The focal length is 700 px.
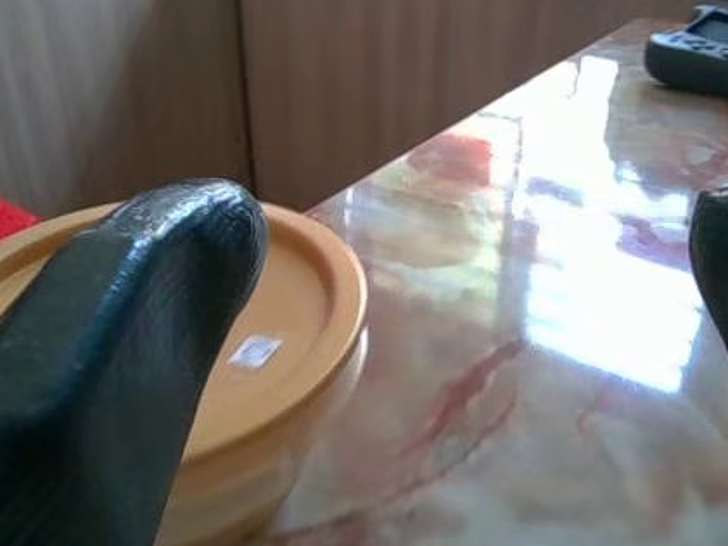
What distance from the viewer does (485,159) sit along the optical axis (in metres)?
0.44

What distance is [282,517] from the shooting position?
0.721 feet

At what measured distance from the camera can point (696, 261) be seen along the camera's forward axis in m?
0.10

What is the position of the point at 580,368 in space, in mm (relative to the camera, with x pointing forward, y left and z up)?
(269, -85, -37)

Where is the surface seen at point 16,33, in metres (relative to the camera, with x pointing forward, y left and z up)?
(1.072, 0.528, 0.367)

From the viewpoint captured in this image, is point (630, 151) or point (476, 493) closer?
point (476, 493)

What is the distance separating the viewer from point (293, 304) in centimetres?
22.4

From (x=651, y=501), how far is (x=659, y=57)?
0.43 meters

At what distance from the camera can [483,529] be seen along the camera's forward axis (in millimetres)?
212

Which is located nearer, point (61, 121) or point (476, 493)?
point (476, 493)

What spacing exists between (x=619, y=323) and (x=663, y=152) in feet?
0.68

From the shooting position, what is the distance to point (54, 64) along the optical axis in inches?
44.59

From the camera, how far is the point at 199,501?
0.562 ft

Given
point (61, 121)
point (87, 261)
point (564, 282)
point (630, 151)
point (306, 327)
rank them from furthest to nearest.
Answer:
point (61, 121) > point (630, 151) > point (564, 282) > point (306, 327) > point (87, 261)

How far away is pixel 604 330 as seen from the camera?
0.29 metres

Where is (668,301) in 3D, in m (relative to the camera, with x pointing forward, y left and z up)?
(0.302, -0.137, -0.013)

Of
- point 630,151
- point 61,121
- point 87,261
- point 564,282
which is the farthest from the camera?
point 61,121

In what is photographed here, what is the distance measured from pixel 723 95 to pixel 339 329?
478 mm

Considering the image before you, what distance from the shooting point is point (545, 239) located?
0.35 m

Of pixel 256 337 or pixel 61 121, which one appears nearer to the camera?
pixel 256 337

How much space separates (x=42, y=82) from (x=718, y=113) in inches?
40.06

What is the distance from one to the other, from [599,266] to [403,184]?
0.431 feet

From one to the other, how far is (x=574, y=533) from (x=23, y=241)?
0.20 metres
